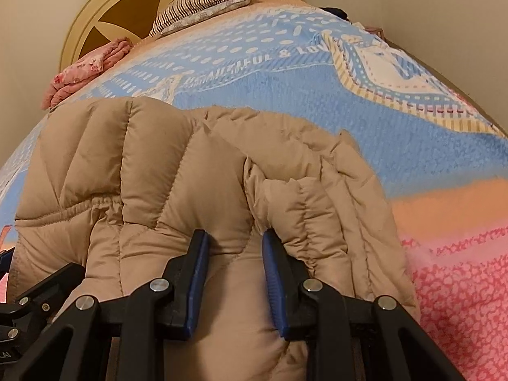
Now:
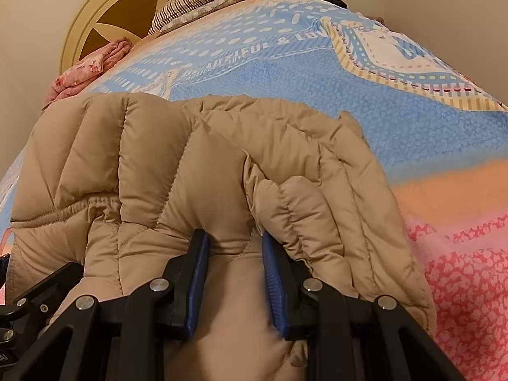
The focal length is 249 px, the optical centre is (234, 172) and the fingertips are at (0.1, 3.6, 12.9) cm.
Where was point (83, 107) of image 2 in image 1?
[89, 110]
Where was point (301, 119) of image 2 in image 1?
[303, 133]
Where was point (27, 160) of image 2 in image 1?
[34, 162]
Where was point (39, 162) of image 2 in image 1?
[46, 163]
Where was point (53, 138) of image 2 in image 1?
[59, 141]
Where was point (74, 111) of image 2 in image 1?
[80, 115]
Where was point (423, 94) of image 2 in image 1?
[417, 114]
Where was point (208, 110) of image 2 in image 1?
[212, 119]
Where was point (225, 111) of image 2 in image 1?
[229, 121]
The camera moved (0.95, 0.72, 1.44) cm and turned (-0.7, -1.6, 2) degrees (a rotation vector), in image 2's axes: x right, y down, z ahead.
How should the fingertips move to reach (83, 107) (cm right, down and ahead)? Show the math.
In image 1: (89, 110)
Lens distortion: too large to triangulate
Depth ≈ 13.9 cm
Right of the camera ≈ -10.0 cm
Down from the camera ≈ -4.3 cm
From the fingertips = (right, down, depth) - fingertips = (-10.0, -4.3, 13.9) - (0.1, 3.6, 12.9) = (-10.1, -7.9, 1.0) cm
Between the fingers? no
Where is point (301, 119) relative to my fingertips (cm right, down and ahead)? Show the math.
In image 1: (303, 133)
Lens distortion: small
Corrected for the turn = (303, 133) rotated by (0.7, 1.6, -2) degrees = (309, 127)
Parallax in x = 309 - 301 = 8 px, too small to triangulate
Depth ≈ 13.6 cm
Right of the camera ≈ 3.8 cm
Down from the camera ≈ -3.0 cm
From the fingertips = (right, down, depth) - fingertips = (3.8, -3.0, 13.6) - (0.1, 3.6, 12.9) = (3.7, -6.6, 0.7) cm
Between the fingers? no
